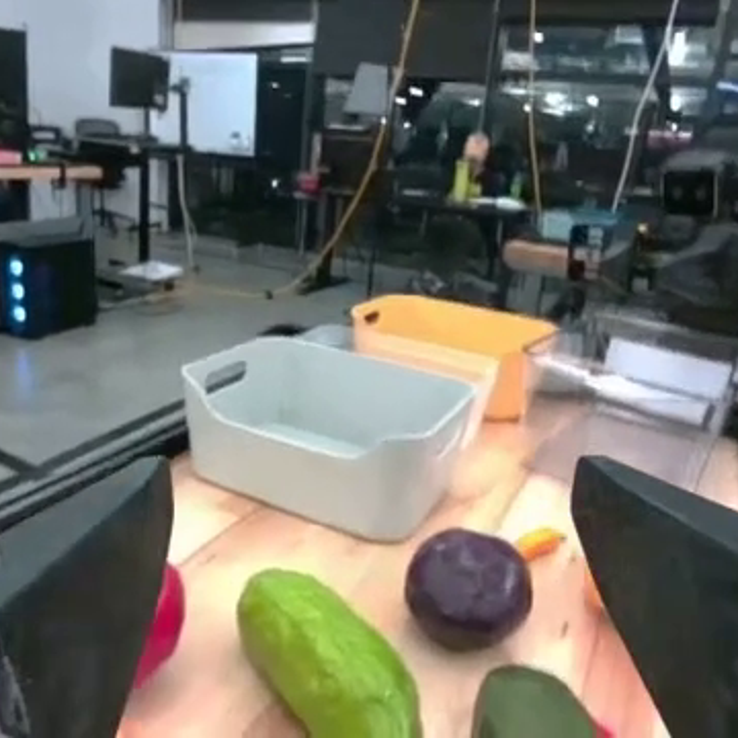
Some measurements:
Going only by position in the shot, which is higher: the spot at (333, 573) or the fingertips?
The fingertips
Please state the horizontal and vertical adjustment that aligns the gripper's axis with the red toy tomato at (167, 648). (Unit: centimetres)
Left by 8 centimetres; down by 17 centimetres
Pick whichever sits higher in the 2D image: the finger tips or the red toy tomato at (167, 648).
The finger tips
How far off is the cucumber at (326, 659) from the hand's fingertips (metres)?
Approx. 0.20 metres
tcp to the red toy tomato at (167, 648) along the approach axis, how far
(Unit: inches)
Approx. 6 inches
